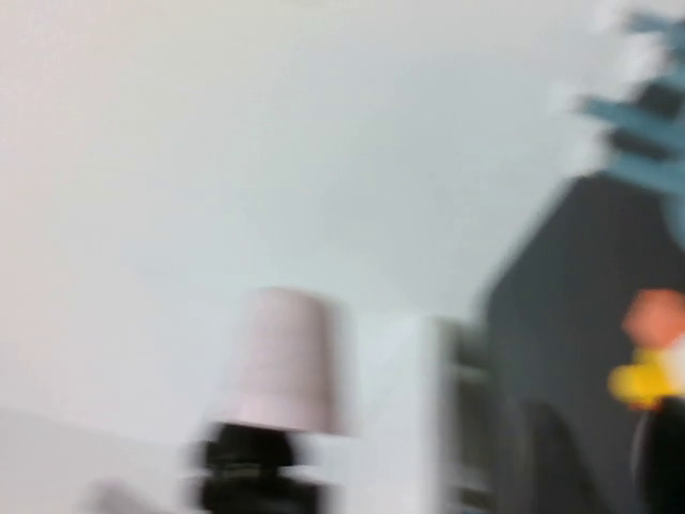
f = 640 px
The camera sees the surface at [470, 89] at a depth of 586 mm.
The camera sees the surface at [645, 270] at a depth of 474 mm.
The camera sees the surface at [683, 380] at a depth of 402 mm.
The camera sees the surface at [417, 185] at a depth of 697 mm.
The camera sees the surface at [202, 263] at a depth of 861 mm.
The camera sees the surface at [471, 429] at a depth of 844 mm.
